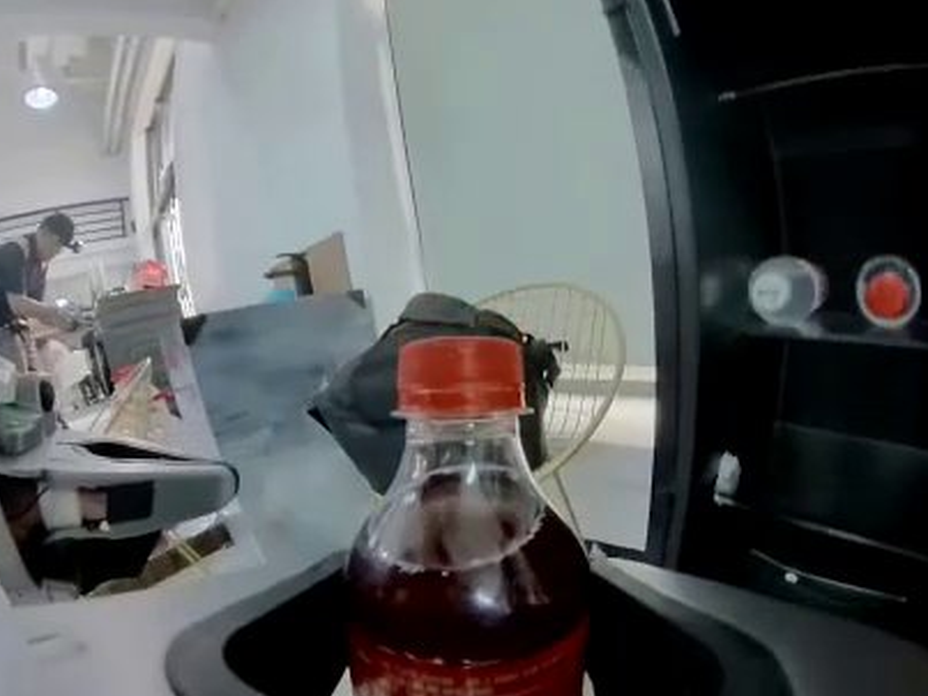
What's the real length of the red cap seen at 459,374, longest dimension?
33mm
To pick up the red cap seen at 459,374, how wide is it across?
21mm
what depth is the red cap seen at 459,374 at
85mm
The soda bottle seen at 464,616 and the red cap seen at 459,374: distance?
58mm
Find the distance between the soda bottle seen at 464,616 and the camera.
73mm
